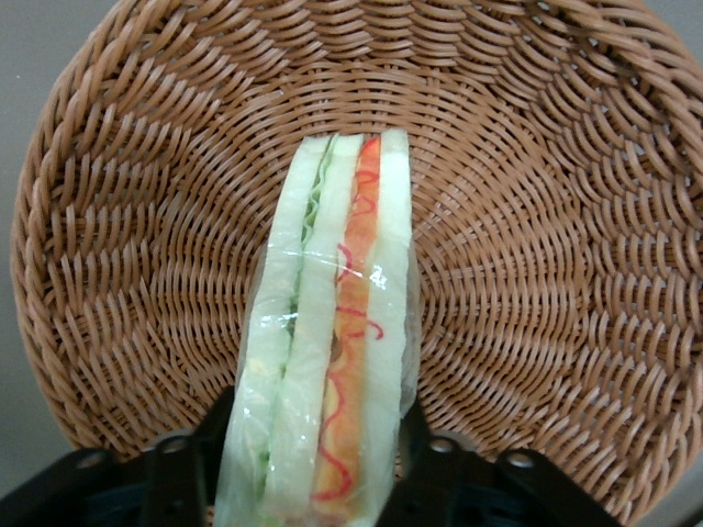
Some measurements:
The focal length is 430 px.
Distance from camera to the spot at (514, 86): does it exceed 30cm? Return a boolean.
false

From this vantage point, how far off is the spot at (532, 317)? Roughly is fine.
approx. 20cm

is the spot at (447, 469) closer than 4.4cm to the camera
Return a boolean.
false

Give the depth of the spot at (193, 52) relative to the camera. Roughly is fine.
approx. 17cm

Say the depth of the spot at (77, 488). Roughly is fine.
approx. 10cm

